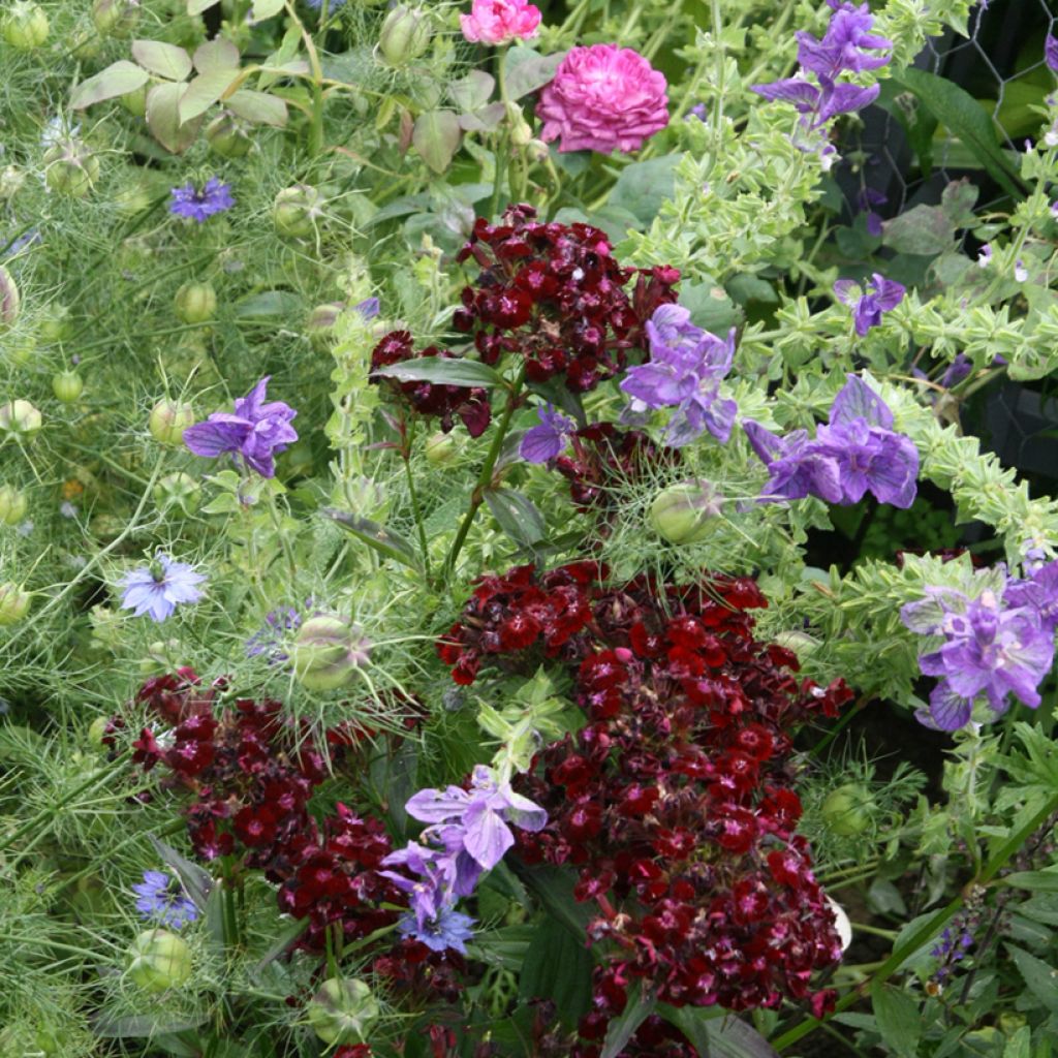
<question>Work out how far the green leaf located at column 963, row 123 is from the camera's viewpoint. [millimetres]</question>
<answer>1128 millimetres</answer>
<question>Need depth of the dark red sweet william flower cluster located at column 667, row 783 from the camera. [millimetres]</question>
<answer>690 millimetres</answer>
<question>How much distance separates the camera from the green flower stem located at column 485, row 473 in millimetres?</question>
<answer>759 millimetres</answer>
<question>I need to know: is the green seed pod located at column 327, row 653 nearer the camera than the pink rose flower located at column 603, row 100 is?</question>
<answer>Yep</answer>
<question>Find the distance between the dark red sweet william flower cluster located at column 667, row 783 and the green seed pod located at column 327, row 653. [millimetres]</question>
<answer>110 millimetres</answer>
<question>What's the depth of the spot at column 804, row 161 in this frame in millimetres?</question>
<answer>835 millimetres</answer>
<question>Say whether the spot at column 692, row 885 sits closer to the lens than the spot at column 425, row 611 does.</question>
<answer>Yep</answer>
